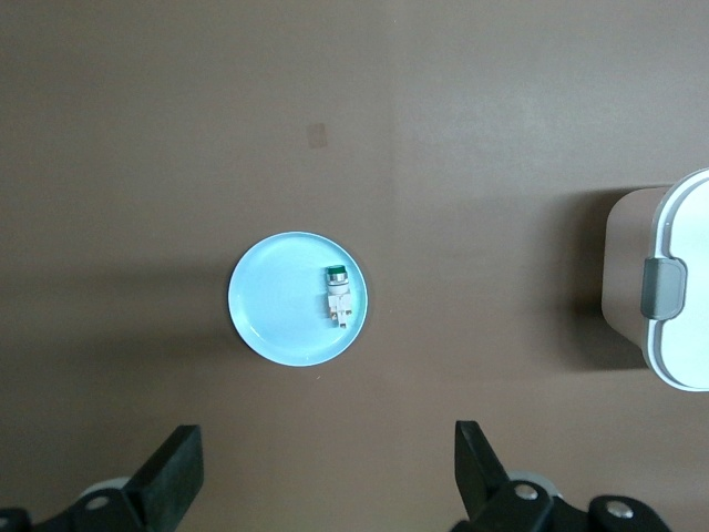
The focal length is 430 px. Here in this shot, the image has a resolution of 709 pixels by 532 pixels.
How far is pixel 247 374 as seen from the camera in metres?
0.60

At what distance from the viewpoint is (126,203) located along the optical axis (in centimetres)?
55.7

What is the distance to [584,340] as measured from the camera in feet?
1.98

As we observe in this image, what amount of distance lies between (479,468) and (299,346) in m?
0.49

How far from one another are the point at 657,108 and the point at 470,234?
11.22 inches

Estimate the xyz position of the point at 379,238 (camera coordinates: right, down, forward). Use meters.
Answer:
(0.029, -0.042, 0.572)

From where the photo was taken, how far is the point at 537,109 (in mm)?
543

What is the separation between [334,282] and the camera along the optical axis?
0.56 m

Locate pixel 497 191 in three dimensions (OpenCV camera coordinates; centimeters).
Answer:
(18.4, -10.5, 56.3)

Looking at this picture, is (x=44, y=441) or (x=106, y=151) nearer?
(x=106, y=151)

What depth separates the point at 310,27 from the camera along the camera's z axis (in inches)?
20.50

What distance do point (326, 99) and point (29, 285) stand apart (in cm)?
47.0

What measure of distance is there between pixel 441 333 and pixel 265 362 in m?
0.25

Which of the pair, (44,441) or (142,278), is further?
(44,441)

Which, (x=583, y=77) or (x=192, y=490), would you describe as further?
(x=583, y=77)

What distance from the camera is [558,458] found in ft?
2.09

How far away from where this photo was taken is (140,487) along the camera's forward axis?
114 millimetres

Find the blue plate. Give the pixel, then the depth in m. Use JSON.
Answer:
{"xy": [270, 315], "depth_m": 0.584}
